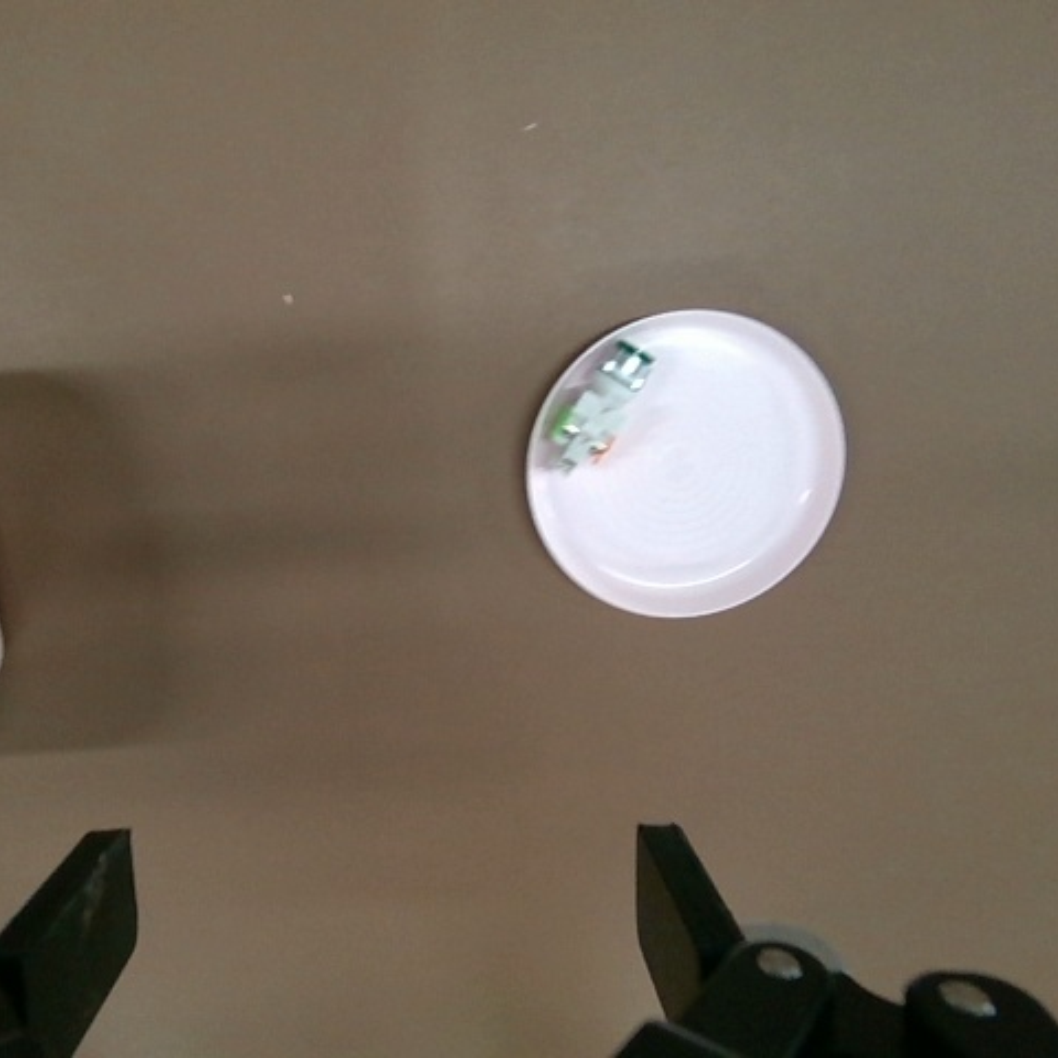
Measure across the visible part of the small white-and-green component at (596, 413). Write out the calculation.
Real span ≈ 7.4 cm
Edge pixels: (561, 453), (649, 355)
Span in the image = √((649 − 561)² + (453 − 355)²) = 132 px
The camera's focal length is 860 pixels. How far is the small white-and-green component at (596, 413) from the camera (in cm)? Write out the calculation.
Distance from the camera = focal length × real span ÷ span in the image = 860 × 7.4 ÷ 132 = 48.2 cm
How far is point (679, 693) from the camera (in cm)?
56.0
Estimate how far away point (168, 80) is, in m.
0.473
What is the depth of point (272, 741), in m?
0.581
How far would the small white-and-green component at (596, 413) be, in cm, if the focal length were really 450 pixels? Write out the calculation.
Distance from the camera = focal length × real span ÷ span in the image = 450 × 7.4 ÷ 132 = 25.2 cm
